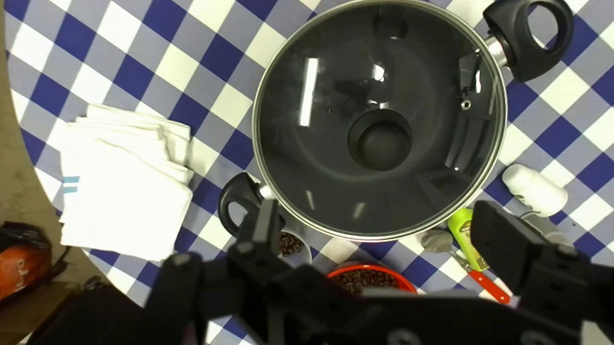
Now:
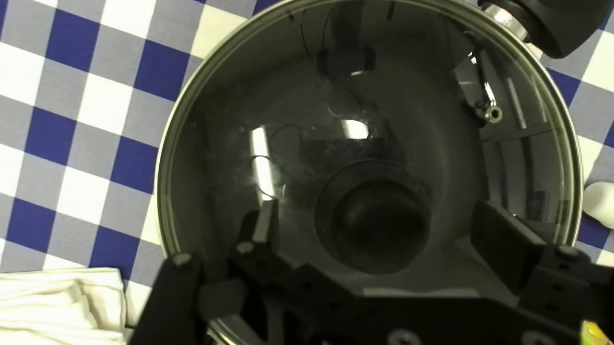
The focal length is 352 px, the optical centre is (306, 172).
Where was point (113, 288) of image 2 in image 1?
[184, 139]
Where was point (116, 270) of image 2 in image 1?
[188, 127]
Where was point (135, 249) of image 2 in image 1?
[204, 117]
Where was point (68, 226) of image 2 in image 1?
[161, 87]
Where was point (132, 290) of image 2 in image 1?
[194, 144]
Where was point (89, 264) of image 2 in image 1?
[168, 117]
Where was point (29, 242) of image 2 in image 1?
[128, 89]
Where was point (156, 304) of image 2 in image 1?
on the gripper
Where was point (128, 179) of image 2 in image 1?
[213, 66]
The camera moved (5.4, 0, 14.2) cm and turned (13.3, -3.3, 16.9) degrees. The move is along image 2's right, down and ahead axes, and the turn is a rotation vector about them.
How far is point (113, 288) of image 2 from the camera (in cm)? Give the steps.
Same point in image 1: (184, 139)
Lens distortion: small
With the camera's turn undone = (184, 139) rotated by (-13.3, 3.3, -16.9) degrees = (212, 254)
Disparity in x = 212 - 113 = 99 px
Pixels from centre = 212 - 306 = -94 px
Depth = (focal length · move right - pixels from centre · move ahead) / disparity = (352 · 5.4 - (-94) · 14.2) / 99 = (1900.8 - (-1334.8)) / 99 = 3235.6 / 99 = 32.7 cm
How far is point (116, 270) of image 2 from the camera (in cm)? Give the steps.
Same point in image 1: (188, 127)
Lens distortion: small
With the camera's turn undone = (188, 127) rotated by (-13.3, 3.3, -16.9) degrees = (213, 241)
Disparity in x = 213 - 116 = 97 px
Pixels from centre = 213 - 306 = -93 px
Depth = (focal length · move right - pixels from centre · move ahead) / disparity = (352 · 5.4 - (-93) · 14.2) / 97 = (1900.8 - (-1320.6)) / 97 = 3221.4 / 97 = 33.2 cm
